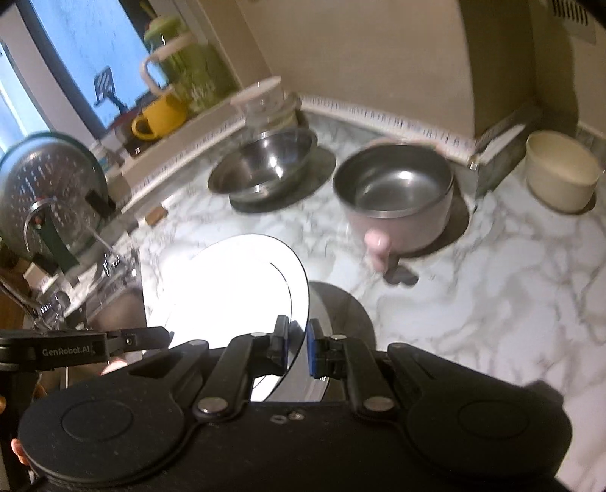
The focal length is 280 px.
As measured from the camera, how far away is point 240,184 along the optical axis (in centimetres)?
48.3

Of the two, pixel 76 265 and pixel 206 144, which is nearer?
pixel 76 265

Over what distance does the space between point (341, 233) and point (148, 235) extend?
41.7 cm

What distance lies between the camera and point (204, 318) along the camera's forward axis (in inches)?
7.89

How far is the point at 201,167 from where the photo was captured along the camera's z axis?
599 millimetres

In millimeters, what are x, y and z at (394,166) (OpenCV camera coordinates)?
(115, -108, 309)

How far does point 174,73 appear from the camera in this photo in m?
0.472

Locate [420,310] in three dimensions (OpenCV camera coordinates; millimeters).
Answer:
(116, 50, 244)

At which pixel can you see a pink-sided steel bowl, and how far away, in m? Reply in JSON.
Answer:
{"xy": [398, 193], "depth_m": 0.305}

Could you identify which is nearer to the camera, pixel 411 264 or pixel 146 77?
pixel 411 264

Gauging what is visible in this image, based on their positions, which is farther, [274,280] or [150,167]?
[150,167]

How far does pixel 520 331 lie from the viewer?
18.9 cm

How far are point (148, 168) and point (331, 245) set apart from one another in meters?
0.468

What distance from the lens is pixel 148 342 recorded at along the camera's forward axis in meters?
0.194

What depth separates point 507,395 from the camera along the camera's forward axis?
5.0 centimetres

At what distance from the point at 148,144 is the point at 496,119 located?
0.655 metres

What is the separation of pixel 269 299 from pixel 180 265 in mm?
301

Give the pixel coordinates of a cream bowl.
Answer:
(561, 174)

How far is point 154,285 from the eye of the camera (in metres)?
0.418
